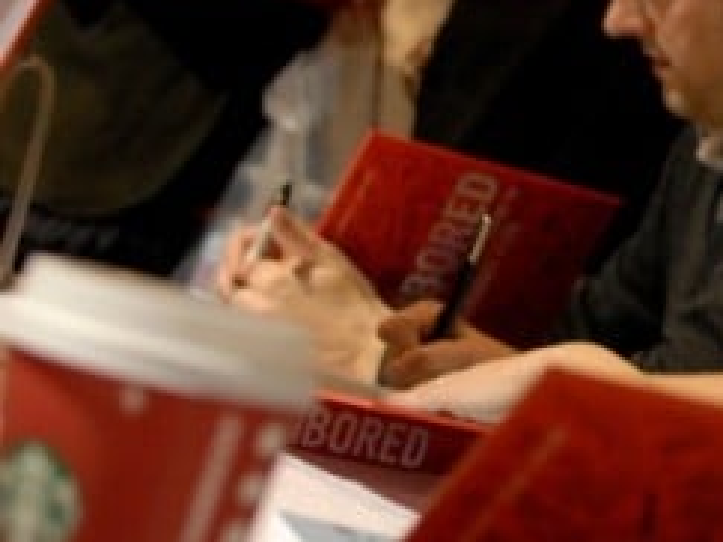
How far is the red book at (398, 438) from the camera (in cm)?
180.0
